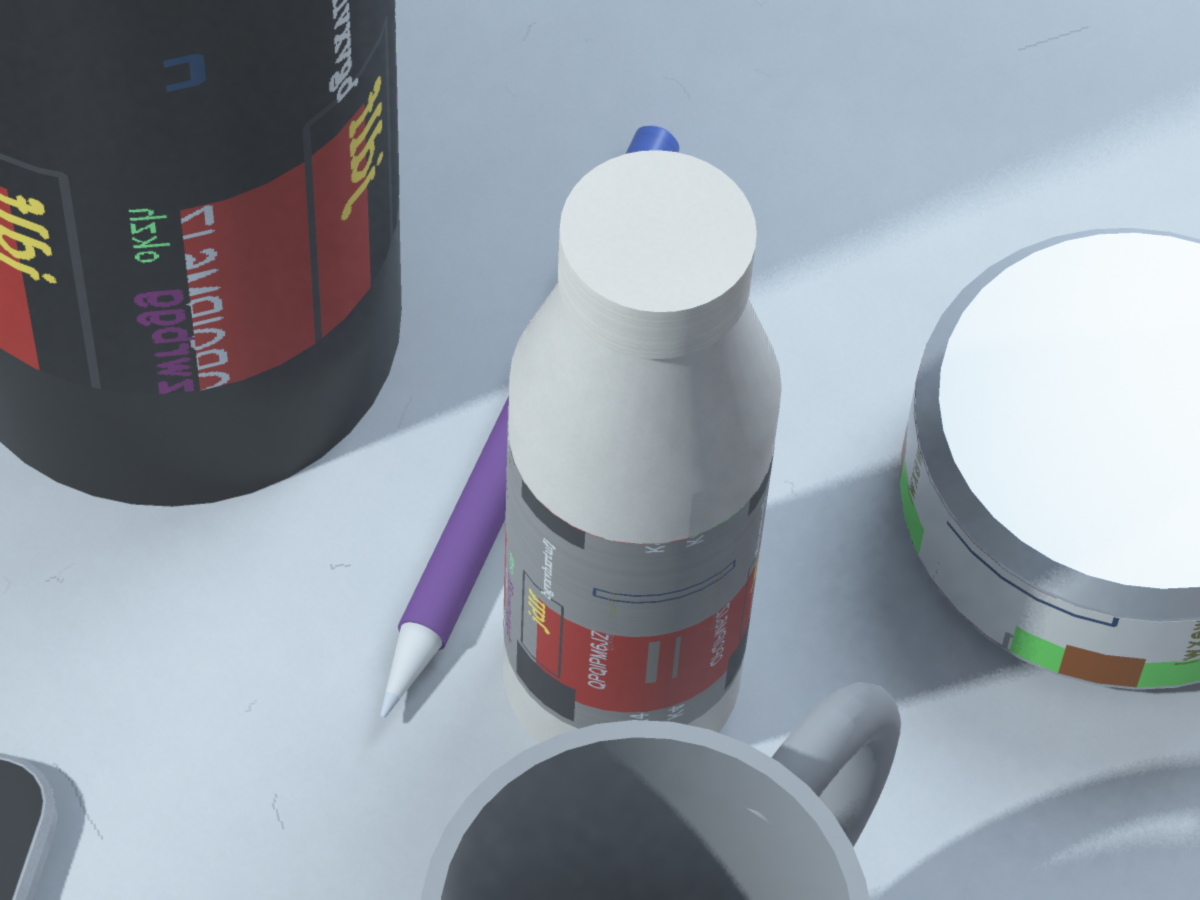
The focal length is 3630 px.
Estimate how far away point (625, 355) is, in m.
0.560
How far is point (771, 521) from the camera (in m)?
0.691
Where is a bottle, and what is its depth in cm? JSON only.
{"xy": [638, 456], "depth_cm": 57.2}
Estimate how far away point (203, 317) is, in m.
0.636
